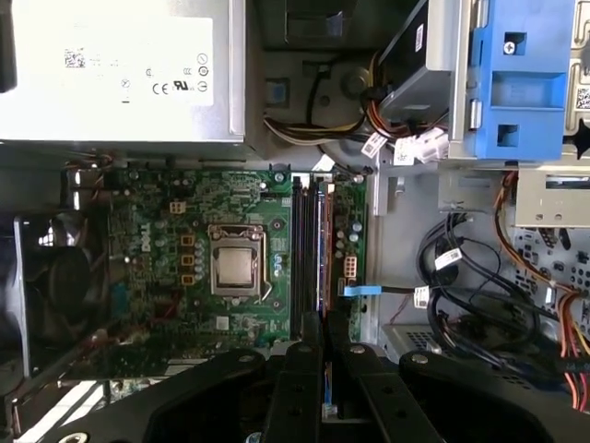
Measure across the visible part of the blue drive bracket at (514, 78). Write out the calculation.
True size ≈ 4.5 cm
Endpoints: (470, 74), (567, 83)
Apparent size = √((567 − 470)² + (83 − 74)²) = 97 px
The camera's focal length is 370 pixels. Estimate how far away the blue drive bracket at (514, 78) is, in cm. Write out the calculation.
Depth = focal length × true size ÷ apparent size = 370 × 4.5 ÷ 97 = 17.2 cm
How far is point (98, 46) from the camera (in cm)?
18.2
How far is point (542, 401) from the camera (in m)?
0.085
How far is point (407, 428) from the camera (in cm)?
7.5
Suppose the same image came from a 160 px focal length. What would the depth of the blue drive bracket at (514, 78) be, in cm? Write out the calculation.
Depth = focal length × true size ÷ apparent size = 160 × 4.5 ÷ 97 = 7.4 cm
